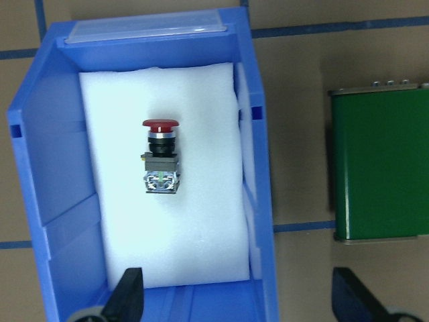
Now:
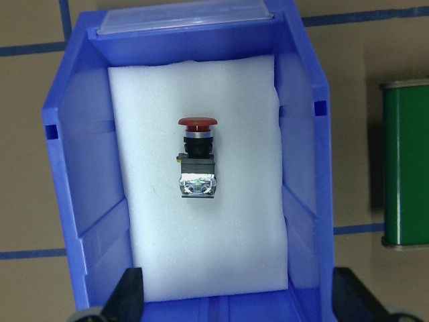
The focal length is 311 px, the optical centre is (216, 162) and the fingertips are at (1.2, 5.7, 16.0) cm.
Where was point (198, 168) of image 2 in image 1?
[161, 166]
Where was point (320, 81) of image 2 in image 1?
[257, 89]
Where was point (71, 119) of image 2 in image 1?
[37, 119]
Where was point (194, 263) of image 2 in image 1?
[161, 254]
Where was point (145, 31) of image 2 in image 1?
[110, 41]
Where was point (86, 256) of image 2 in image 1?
[50, 243]
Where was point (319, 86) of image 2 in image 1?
[255, 94]
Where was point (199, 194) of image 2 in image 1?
[162, 190]
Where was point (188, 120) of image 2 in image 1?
[151, 122]
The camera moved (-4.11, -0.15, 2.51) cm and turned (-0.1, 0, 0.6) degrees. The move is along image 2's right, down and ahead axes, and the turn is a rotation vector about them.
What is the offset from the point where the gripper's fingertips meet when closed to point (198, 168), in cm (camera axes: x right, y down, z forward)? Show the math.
Same point in image 1: (161, 166)
Lens distortion: small
Corrected for the turn = (161, 166) rotated by (0.1, 0, -0.6) degrees = (161, 166)
Disparity in x = 161 - 198 = -37 px
Pixels from centre = 161 - 216 = -55 px
Depth = (focal length × move right - pixels from centre × move ahead) / disparity = (311 × (-4.11) - (-55) × 2.51) / (-37) = (-1278.21 - (-138.05)) / (-37) = -1140.16 / (-37) = 30.8 cm
Right of the camera = (x - centre x) × depth / focal length = (198 - 216) × 30.8 / 311 = -1.8 cm
Down from the camera = (y - centre y) × depth / focal length = (168 - 162) × 30.8 / 311 = 0.6 cm
From the fingertips = (right, down, depth) - fingertips = (-1.8, 0.6, 30.8) - (1.2, 5.7, 16.0) = (-3.0, -5.1, 14.8) cm
If I closed now, would that point be between the fingertips? no
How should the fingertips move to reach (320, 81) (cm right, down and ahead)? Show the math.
Same point in image 1: (257, 89)
Lens distortion: small
Corrected for the turn = (257, 89) rotated by (0.1, 0, -0.6) degrees = (256, 88)
Disparity in x = 256 - 320 = -64 px
Pixels from centre = 256 - 216 = 40 px
Depth = (focal length × move right - pixels from centre × move ahead) / disparity = (311 × (-4.11) - 40 × 2.51) / (-64) = (-1278.21 - 100.4) / (-64) = -1378.61 / (-64) = 21.5 cm
Right of the camera = (x - centre x) × depth / focal length = (320 - 216) × 21.5 / 311 = 7.2 cm
Down from the camera = (y - centre y) × depth / focal length = (81 - 162) × 21.5 / 311 = -5.6 cm
From the fingertips = (right, down, depth) - fingertips = (7.2, -5.6, 21.5) - (1.2, 5.7, 16.0) = (6.0, -11.3, 5.5) cm
If I closed now, would that point be between the fingertips? no
